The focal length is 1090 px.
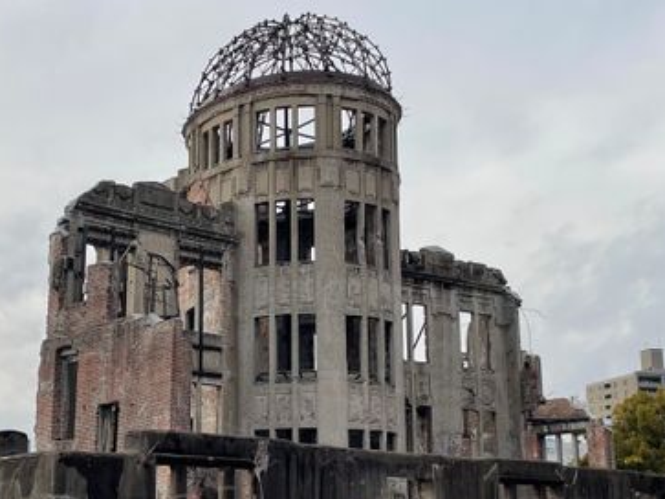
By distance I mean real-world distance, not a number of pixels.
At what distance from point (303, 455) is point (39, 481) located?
187 inches

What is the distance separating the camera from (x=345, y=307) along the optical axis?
108 ft

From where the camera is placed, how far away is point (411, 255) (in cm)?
3811

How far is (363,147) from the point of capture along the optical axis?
3457 cm

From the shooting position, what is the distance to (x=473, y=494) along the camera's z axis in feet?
67.4

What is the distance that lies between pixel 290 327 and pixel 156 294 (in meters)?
4.45

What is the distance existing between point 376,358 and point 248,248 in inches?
204

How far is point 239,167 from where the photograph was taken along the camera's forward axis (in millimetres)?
33925

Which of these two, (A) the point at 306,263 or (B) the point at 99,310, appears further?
(A) the point at 306,263

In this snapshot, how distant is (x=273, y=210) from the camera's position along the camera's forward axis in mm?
33326

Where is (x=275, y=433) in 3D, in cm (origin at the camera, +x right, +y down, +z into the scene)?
(-168, 541, 3163)

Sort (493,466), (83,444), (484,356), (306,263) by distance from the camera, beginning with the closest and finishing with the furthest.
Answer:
(493,466) < (83,444) < (306,263) < (484,356)

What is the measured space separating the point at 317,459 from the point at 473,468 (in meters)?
3.73

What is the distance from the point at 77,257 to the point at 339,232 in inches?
323

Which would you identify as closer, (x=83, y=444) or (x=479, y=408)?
(x=83, y=444)

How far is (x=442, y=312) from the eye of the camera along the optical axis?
38605 millimetres

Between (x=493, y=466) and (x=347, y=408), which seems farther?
(x=347, y=408)

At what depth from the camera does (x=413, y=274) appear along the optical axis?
38.2 m

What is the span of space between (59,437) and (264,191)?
989 cm

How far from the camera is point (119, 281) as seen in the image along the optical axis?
29.7 metres

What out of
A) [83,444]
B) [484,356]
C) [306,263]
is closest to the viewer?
[83,444]

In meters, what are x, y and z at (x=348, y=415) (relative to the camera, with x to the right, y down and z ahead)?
(0.47, 4.90, 31.94)

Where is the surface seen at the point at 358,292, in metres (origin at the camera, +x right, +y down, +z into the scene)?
(0.76, 1.32, 33.19)
